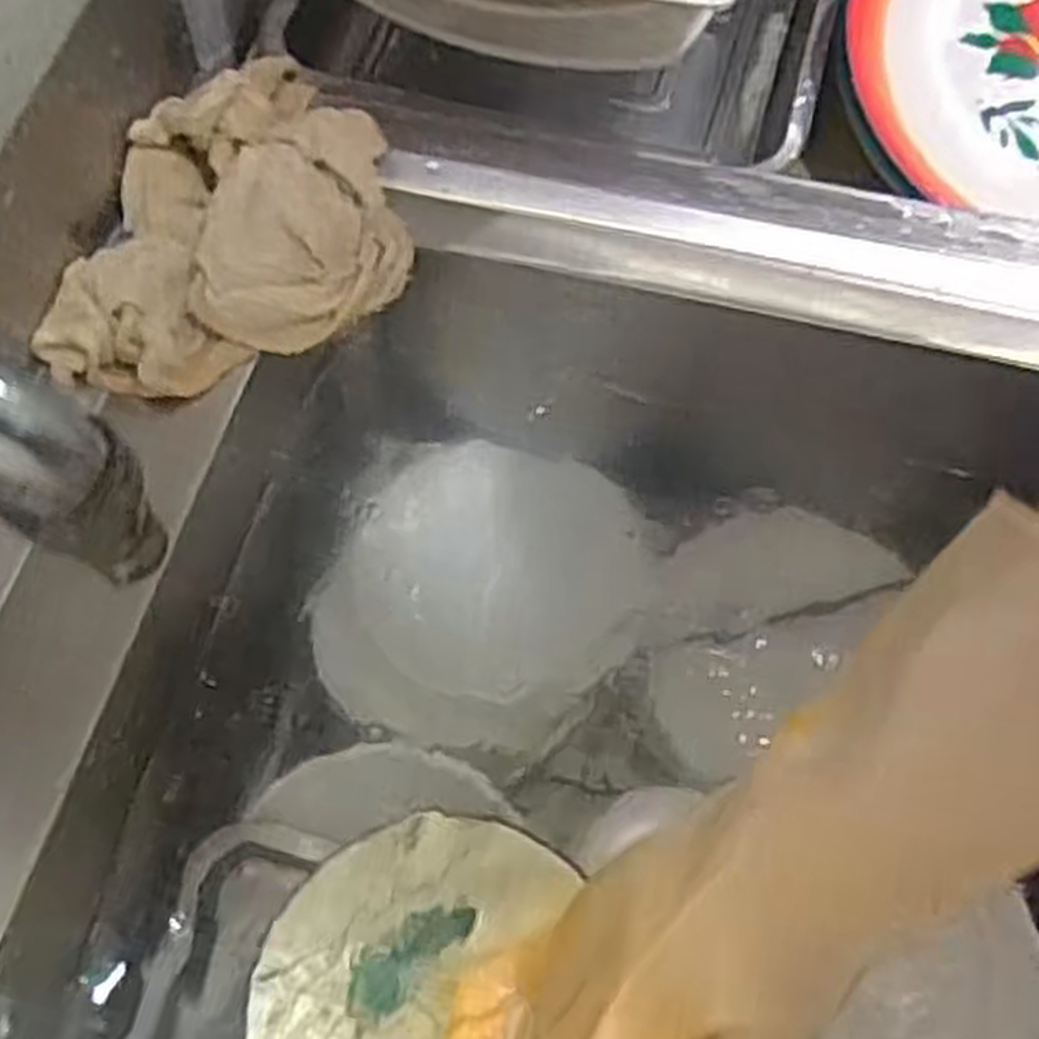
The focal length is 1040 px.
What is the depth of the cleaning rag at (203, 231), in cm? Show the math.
Edges: (32, 354), (386, 195)
Real span ≈ 16.5 cm
Span in pixels = √((386 − 32)² + (354 − 195)²) = 388 px
Depth = focal length × real span ÷ span in pixels = 1040 × 16.5 ÷ 388 = 44.2 cm
